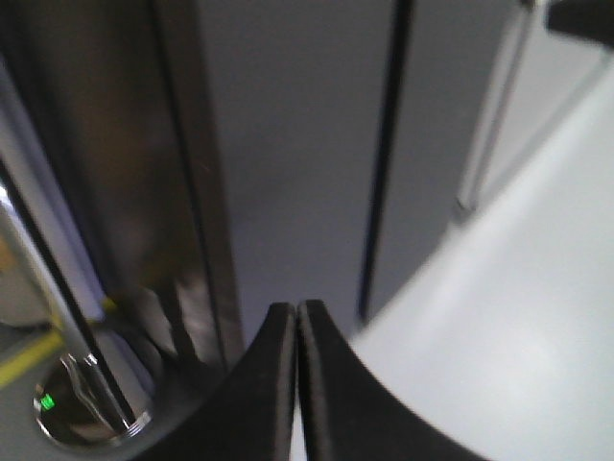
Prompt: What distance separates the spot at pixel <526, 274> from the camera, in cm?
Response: 153.3 cm

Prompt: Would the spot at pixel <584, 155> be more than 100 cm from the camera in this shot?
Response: Yes

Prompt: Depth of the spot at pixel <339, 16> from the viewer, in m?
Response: 0.638 m

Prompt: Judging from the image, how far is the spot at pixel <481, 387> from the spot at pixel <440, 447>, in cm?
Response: 134.3 cm

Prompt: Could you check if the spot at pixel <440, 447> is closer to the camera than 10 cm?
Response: Yes

